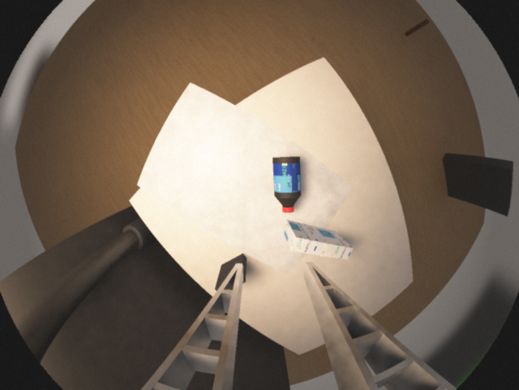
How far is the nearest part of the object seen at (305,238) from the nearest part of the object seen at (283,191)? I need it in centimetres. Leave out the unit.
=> 3.5
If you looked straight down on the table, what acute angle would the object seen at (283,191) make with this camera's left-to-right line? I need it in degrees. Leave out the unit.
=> 86
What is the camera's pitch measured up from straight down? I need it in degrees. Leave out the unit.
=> 12
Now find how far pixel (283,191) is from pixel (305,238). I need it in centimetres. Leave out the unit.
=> 11.6
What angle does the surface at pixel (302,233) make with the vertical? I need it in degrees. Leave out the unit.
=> 0
